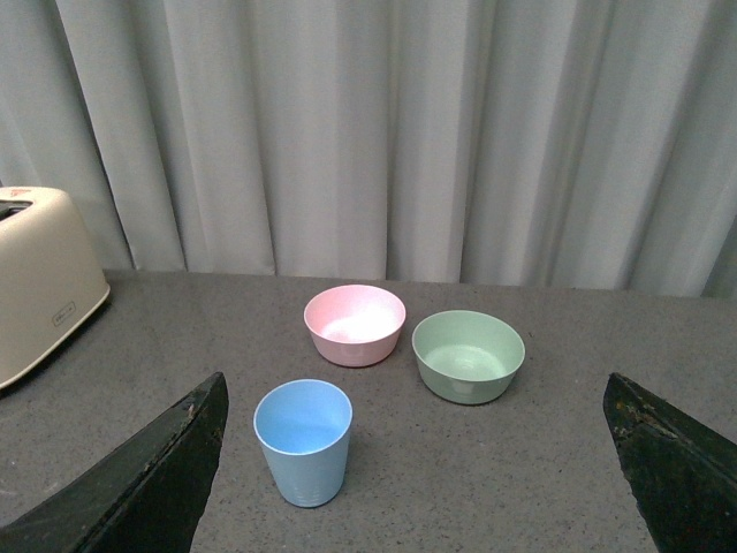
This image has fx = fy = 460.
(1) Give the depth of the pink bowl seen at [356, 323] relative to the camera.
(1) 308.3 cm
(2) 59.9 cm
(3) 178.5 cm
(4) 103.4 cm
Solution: 2
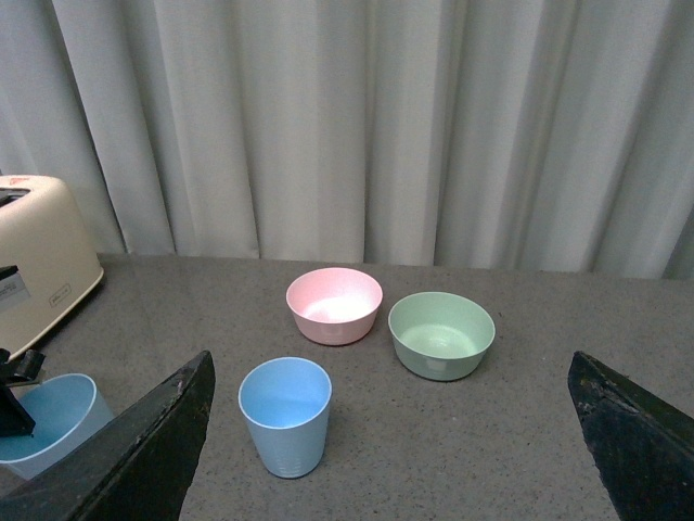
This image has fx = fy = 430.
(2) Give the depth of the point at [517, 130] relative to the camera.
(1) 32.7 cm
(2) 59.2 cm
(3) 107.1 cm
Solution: 2
